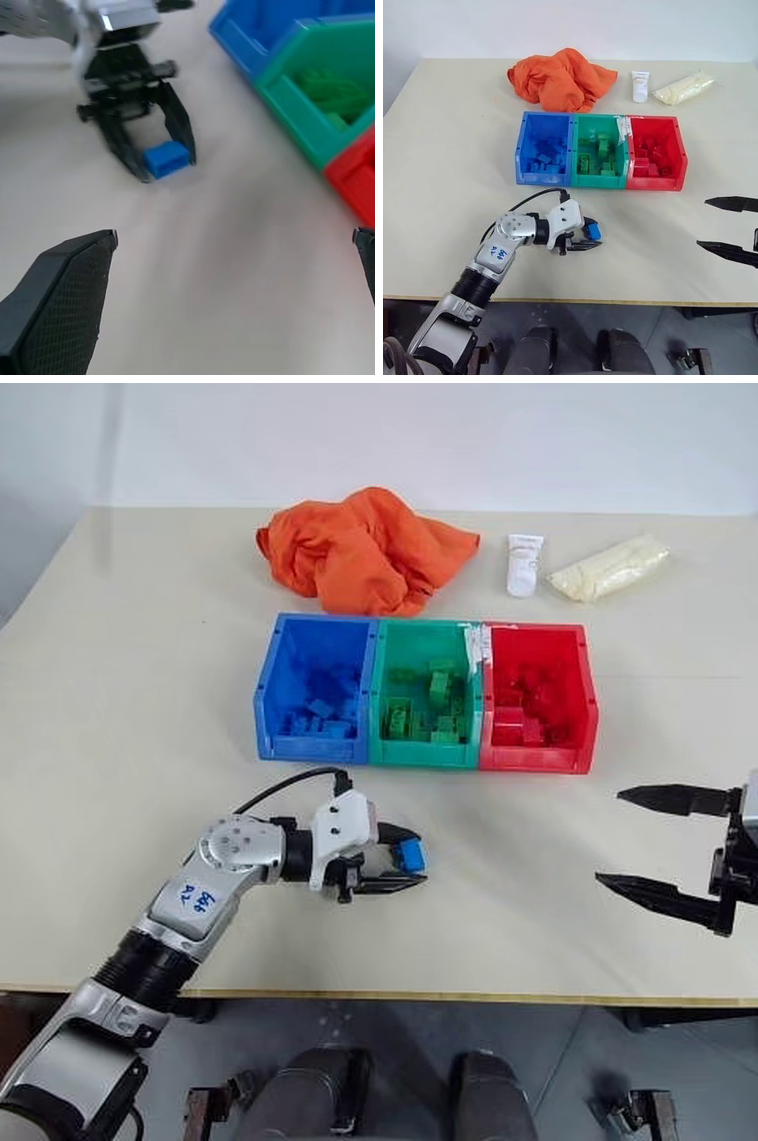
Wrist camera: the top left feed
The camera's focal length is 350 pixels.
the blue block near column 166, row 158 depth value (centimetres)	26.2
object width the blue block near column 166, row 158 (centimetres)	2.3
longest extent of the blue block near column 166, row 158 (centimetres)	3.3
